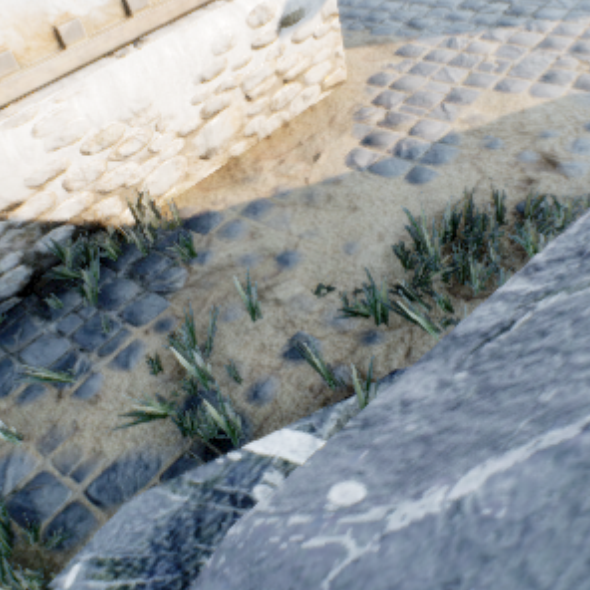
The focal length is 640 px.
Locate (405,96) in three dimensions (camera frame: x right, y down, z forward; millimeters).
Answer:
(850, -1541, 4743)

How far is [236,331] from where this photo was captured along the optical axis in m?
3.40

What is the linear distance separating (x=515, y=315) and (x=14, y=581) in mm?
2031

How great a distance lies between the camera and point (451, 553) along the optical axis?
4.32ft

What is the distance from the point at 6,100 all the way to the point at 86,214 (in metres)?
0.80

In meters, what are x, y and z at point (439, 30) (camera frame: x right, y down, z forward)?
(1.28, -2.36, 5.41)

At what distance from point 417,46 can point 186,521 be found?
4.35 metres

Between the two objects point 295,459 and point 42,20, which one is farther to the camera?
point 42,20

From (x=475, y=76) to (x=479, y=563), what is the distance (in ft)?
13.9

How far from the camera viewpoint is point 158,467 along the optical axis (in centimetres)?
294

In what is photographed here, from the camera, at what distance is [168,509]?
98.6 inches

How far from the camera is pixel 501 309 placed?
180 cm

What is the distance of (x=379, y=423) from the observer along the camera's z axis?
5.41ft

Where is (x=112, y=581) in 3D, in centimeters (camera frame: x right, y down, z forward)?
(-64, 98, 237)

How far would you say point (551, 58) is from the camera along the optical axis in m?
4.75

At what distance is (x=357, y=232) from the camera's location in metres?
3.77

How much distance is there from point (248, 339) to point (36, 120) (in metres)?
1.70

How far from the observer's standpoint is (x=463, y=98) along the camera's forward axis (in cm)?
458

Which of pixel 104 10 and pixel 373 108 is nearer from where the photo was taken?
pixel 104 10

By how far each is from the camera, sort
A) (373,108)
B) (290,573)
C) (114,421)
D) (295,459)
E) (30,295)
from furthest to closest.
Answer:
(373,108) > (30,295) > (114,421) > (295,459) > (290,573)

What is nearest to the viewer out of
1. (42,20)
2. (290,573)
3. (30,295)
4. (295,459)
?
(290,573)

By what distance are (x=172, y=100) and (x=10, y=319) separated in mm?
1650

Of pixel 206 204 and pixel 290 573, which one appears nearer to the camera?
pixel 290 573
